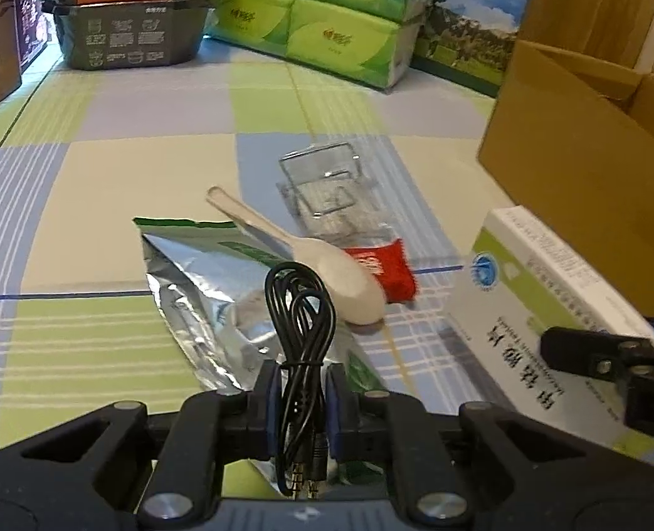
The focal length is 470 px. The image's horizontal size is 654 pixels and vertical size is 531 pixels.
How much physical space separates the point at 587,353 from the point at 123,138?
0.370m

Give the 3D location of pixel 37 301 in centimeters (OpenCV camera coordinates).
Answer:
(-16.7, 2.2, 23.4)

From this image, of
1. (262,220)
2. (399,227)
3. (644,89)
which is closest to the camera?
(262,220)

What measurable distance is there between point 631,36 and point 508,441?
1.069m

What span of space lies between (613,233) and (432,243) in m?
0.135

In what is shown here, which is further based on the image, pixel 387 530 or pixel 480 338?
pixel 480 338

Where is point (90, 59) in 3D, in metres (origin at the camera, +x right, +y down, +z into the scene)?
(-0.260, -0.228, 0.435)

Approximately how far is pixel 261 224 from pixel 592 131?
0.246 metres

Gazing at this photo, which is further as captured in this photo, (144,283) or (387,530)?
(144,283)

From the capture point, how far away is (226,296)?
0.710ft

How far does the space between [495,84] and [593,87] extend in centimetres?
17.7

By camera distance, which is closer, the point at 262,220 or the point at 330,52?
the point at 262,220

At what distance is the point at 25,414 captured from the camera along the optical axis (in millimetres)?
186

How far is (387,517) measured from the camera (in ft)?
0.192

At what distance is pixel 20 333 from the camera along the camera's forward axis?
8.56 inches

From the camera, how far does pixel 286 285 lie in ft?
0.544

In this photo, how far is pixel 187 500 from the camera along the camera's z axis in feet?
0.197

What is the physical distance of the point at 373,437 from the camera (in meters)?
0.092

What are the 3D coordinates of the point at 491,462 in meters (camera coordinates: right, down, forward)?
(0.030, 0.035, 0.075)

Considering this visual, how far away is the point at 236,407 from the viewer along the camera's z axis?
10.0 cm

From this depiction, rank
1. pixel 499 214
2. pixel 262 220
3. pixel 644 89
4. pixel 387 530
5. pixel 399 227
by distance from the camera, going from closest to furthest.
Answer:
pixel 387 530 < pixel 499 214 < pixel 262 220 < pixel 399 227 < pixel 644 89

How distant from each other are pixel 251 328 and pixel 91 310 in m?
0.103

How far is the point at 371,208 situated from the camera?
34.2 centimetres
